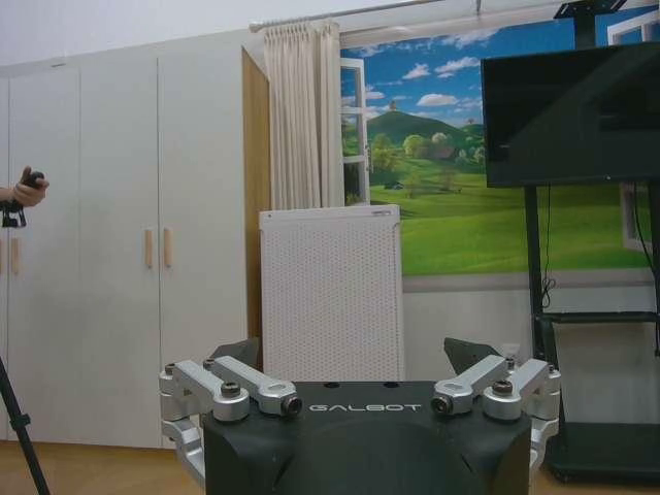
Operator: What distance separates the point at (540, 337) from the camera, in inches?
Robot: Roughly 69.0 in.
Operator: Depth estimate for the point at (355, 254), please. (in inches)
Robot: Roughly 61.0 in.
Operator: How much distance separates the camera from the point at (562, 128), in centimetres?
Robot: Roughly 166.5 cm.
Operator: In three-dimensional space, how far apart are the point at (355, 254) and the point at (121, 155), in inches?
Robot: Roughly 43.8 in.
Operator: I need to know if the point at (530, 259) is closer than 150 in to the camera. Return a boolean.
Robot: True
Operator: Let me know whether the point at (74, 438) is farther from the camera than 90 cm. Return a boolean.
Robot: True
